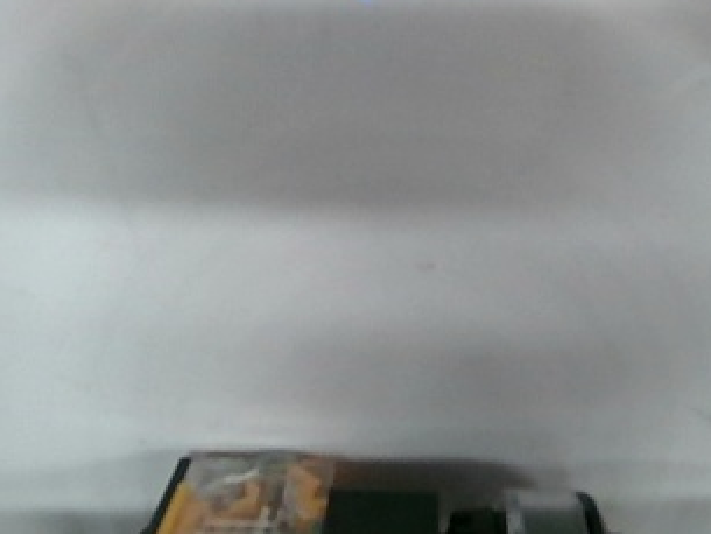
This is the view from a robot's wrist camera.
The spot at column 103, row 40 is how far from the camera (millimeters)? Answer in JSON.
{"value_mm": 127}
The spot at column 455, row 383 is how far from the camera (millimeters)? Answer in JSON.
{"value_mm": 146}
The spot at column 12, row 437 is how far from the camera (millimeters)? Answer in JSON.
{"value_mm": 151}
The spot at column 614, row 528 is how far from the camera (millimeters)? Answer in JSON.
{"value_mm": 154}
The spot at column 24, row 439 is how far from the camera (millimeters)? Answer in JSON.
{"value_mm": 151}
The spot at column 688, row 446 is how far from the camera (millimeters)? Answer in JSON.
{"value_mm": 148}
